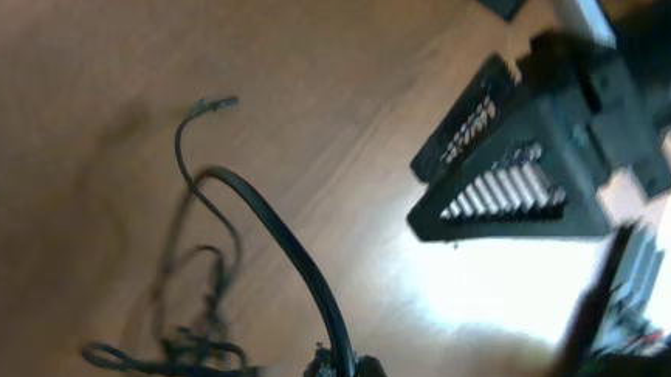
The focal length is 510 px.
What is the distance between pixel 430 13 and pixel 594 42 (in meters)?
0.404

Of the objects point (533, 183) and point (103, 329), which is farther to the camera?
point (103, 329)

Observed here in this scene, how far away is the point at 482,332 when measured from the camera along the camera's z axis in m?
0.492

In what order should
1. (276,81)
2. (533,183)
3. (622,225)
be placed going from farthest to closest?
(622,225), (276,81), (533,183)

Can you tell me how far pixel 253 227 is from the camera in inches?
16.91

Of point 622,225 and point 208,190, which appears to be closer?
point 208,190

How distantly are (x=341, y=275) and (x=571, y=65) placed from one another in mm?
303

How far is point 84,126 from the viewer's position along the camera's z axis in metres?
0.399

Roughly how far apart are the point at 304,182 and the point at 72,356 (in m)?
0.225

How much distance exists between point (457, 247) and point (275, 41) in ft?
0.885

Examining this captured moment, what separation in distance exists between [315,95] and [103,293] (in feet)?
0.824

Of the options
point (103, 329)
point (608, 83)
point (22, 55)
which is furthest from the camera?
point (22, 55)

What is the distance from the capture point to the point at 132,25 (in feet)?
1.423

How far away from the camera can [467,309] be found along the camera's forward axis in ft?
1.613

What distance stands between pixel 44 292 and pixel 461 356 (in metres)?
0.359

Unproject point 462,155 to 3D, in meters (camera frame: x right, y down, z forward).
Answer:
(0.052, -0.013, 0.205)

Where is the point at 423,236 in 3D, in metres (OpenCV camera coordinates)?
(0.039, 0.021, 0.222)

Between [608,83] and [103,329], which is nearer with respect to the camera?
[608,83]

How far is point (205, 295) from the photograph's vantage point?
0.401m

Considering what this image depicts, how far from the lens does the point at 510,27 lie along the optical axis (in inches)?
24.21

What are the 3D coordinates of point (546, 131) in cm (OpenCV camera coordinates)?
(7.8, -2.1, 18.4)

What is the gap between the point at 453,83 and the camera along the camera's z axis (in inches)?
21.90

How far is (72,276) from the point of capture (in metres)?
0.369
